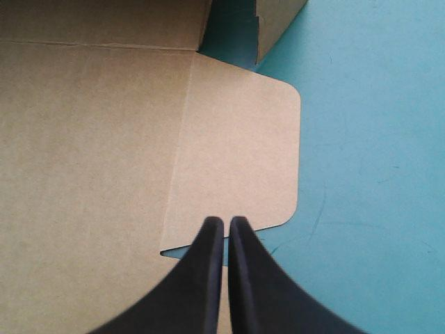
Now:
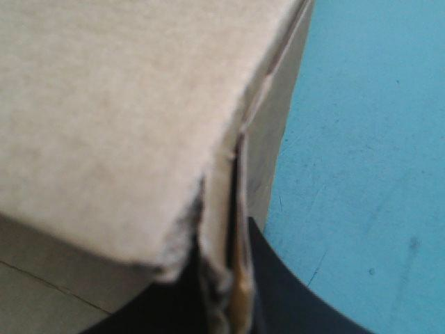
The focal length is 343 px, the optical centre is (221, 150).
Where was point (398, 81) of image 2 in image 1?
out of view
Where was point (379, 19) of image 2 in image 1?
out of view
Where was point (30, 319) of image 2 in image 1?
[47, 65]
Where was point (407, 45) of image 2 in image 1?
out of view
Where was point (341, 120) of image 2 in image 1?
out of view
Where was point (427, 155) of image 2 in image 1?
out of view
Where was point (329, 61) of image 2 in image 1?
out of view
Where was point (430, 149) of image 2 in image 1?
out of view
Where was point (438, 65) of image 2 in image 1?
out of view
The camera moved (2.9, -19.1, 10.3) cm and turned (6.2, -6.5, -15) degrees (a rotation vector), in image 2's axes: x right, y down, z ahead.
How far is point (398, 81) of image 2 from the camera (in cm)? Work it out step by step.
In image 1: out of view, so can't triangulate
Estimated depth ≈ 31.5 cm
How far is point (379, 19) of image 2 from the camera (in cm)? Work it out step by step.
In image 1: out of view, so can't triangulate
Estimated depth ≈ 35.0 cm
